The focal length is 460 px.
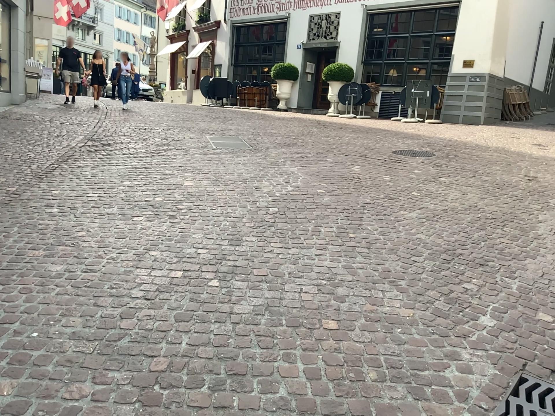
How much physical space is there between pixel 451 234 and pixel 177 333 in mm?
2793

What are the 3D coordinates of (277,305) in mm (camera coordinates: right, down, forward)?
(27, 578, 2746)

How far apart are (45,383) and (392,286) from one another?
83.1 inches

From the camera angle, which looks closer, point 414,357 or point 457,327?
point 414,357

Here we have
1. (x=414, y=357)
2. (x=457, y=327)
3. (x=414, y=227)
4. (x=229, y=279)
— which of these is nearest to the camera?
(x=414, y=357)

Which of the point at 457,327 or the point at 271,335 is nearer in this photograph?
the point at 271,335

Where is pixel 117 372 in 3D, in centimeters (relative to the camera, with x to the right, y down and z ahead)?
(-69, 73, 206)

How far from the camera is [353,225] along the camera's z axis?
4.38 m

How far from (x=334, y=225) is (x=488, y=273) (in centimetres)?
143

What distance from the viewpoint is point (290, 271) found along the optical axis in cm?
325

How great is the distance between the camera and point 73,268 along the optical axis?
10.1 ft

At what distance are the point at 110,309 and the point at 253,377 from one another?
0.99m

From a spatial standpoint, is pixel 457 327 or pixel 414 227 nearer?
pixel 457 327

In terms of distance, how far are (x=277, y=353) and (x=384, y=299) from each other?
0.93 metres

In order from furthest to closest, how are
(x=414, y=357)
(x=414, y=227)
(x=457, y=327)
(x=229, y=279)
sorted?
(x=414, y=227), (x=229, y=279), (x=457, y=327), (x=414, y=357)

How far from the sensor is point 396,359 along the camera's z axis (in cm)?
228

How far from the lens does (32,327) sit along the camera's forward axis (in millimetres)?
2381

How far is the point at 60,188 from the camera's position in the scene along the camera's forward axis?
4.99 meters

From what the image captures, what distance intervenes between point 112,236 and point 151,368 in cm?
183

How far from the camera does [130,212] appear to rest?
431 cm

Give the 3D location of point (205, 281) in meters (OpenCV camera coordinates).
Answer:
(-0.43, 0.48, 3.00)

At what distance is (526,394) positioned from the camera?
2135 mm

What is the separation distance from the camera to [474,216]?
4723 mm
